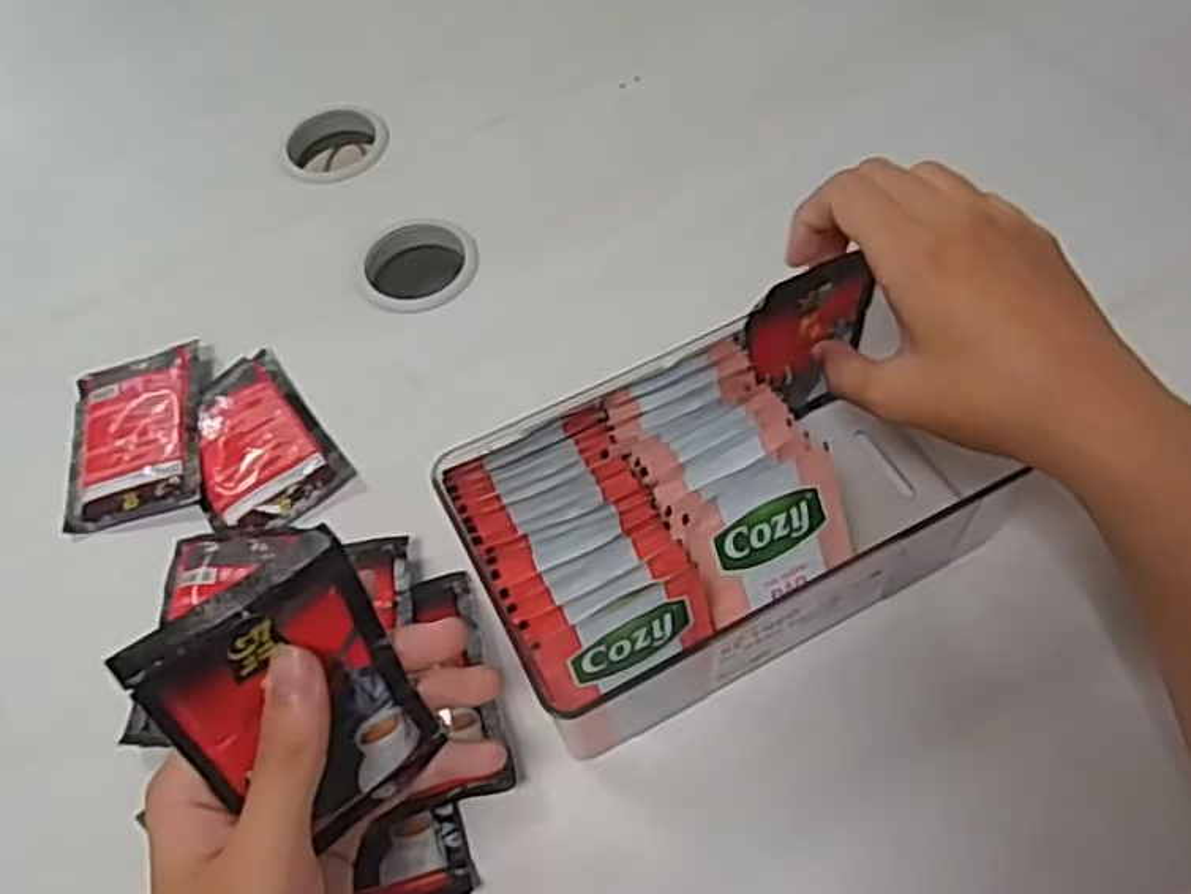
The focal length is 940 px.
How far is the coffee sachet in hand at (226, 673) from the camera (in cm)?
28.8
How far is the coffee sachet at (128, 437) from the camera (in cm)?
46.5
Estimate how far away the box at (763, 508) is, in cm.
37.9
